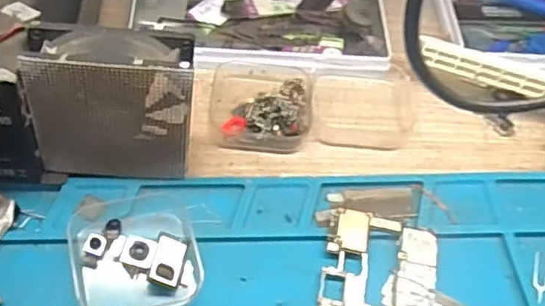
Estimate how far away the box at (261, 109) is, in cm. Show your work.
Endpoints: (209, 109), (311, 109)
Actual span: about 6.4 cm
Span in pixels = 311 - 209 = 102 px
Focal length: about 590 px
Depth = focal length * actual span / span in pixels = 590 * 6.4 / 102 = 37.0 cm
